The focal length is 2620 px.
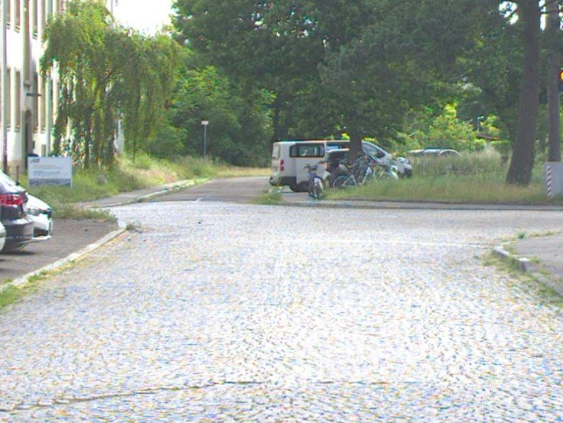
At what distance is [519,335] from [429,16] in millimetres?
50949

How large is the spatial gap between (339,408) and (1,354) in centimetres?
515

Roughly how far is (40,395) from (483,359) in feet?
12.9

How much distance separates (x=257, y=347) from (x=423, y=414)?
4749 millimetres

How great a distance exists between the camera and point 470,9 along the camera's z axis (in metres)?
71.6

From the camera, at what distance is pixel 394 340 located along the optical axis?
66.8ft

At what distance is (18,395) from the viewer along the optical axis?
16.3 meters

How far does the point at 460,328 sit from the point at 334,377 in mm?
4753

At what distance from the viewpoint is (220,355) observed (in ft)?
61.4

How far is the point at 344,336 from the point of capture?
67.6ft

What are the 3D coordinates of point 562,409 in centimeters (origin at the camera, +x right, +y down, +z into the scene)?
(165, 115, 1536)

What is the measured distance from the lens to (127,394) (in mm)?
16151

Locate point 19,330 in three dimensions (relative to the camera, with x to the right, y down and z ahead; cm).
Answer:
(-220, 99, 2202)

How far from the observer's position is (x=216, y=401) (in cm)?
1546

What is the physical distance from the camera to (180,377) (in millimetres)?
17215

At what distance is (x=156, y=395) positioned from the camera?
16101 millimetres

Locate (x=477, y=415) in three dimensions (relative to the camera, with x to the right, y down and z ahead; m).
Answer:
(1.13, 1.17, 15.13)

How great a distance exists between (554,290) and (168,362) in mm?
11225
